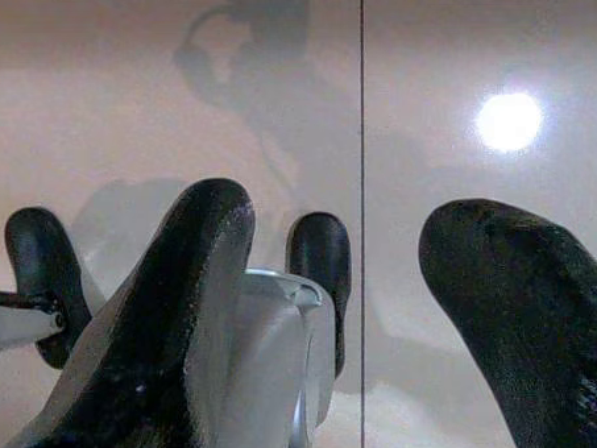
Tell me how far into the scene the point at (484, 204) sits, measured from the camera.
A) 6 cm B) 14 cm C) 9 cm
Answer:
C
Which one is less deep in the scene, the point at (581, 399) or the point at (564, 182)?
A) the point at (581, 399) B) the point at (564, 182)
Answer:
A
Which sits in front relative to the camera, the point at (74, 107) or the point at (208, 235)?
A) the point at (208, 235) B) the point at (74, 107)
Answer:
A
